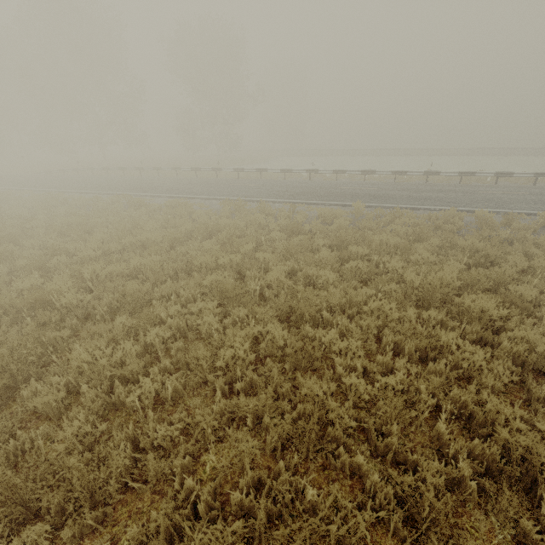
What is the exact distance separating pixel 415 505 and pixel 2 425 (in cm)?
492

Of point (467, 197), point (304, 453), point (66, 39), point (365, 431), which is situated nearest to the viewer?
point (304, 453)

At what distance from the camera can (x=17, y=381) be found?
4324mm

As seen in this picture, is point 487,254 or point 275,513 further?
point 487,254

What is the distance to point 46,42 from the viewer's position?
3086 centimetres

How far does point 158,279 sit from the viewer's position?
22.6 feet

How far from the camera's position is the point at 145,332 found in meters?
5.20

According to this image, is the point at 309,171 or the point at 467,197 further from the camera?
the point at 309,171

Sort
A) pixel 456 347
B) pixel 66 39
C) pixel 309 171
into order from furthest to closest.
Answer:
pixel 66 39
pixel 309 171
pixel 456 347

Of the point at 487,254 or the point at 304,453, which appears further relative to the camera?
the point at 487,254

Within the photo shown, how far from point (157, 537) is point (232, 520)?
0.70 m

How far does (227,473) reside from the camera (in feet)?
10.2

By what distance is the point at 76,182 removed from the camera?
21.7 meters

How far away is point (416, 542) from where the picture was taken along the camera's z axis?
8.52ft

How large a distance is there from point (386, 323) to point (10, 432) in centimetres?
588

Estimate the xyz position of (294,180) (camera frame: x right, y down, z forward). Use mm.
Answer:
(1607, -6776, 20172)

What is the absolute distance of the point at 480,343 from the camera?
4941 mm

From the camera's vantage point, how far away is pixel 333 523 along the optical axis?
8.30 feet
